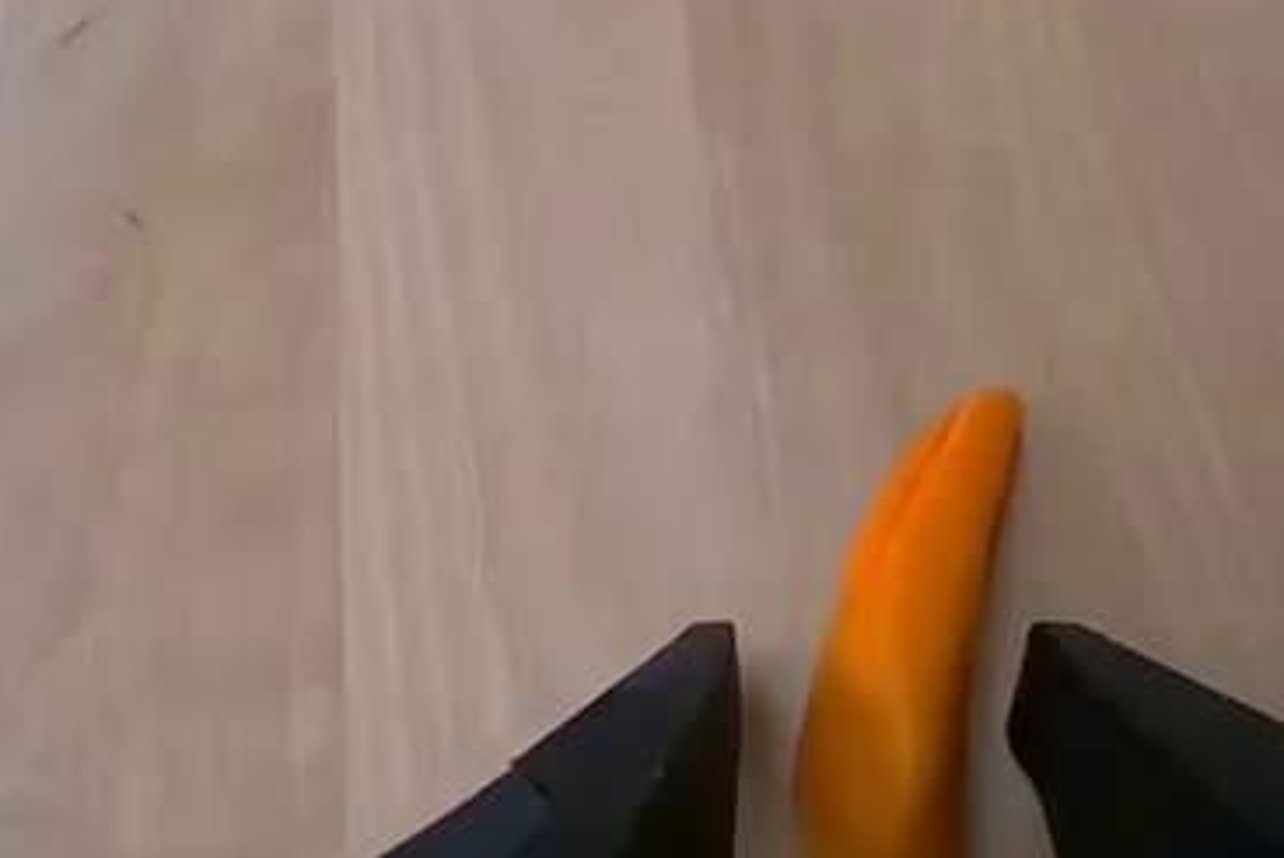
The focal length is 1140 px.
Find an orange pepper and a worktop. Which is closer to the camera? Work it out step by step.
Orange pepper: pixel (911, 667), depth ≈ 9.7 cm
Worktop: pixel (362, 379), depth ≈ 11.8 cm
Depths: 9.7 < 11.8
Answer: orange pepper
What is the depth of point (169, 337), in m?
0.122
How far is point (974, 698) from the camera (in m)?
0.102
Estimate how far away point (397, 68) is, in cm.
13.3
